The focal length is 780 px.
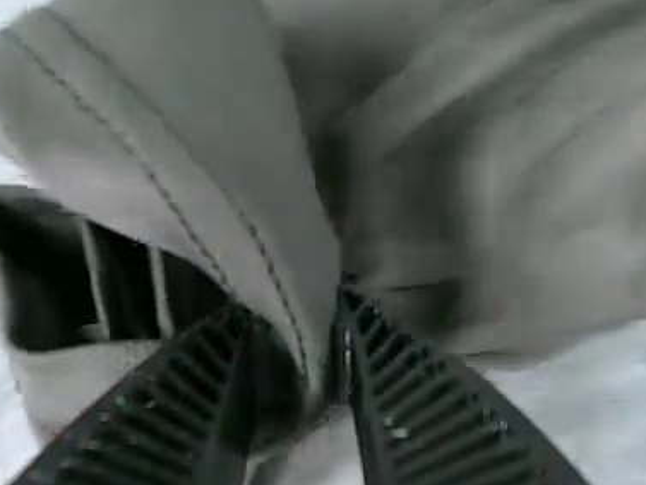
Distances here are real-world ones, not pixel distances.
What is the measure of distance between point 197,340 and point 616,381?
161 millimetres

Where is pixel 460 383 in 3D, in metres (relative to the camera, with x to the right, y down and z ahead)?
(0.018, 0.018, 0.102)

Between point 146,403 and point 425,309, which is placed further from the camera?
point 425,309

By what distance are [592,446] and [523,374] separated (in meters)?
0.031

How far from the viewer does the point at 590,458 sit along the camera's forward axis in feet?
0.774

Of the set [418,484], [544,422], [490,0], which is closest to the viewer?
[418,484]

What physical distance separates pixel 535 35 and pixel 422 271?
0.065 m

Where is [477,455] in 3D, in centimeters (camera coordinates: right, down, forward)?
(1.8, 2.4, 9.1)

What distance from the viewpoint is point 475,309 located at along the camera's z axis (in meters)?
0.201

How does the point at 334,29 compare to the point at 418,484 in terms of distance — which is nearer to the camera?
the point at 418,484

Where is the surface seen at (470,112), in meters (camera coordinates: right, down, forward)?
(0.036, -0.032, 0.188)

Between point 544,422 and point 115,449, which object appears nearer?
point 115,449

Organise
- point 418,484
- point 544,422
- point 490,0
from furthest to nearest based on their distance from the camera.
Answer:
1. point 544,422
2. point 490,0
3. point 418,484

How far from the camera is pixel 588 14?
0.608 feet

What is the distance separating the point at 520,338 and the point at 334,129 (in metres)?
0.073

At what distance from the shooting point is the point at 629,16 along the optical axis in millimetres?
187

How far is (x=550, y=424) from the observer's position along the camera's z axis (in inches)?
9.19

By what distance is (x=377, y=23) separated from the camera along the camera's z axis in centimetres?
19.1

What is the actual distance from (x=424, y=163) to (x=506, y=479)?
11.5 centimetres

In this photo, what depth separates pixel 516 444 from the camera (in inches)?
3.61

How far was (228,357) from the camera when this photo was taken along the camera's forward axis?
113mm

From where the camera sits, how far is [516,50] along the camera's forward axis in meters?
0.185

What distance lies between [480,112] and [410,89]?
18 millimetres
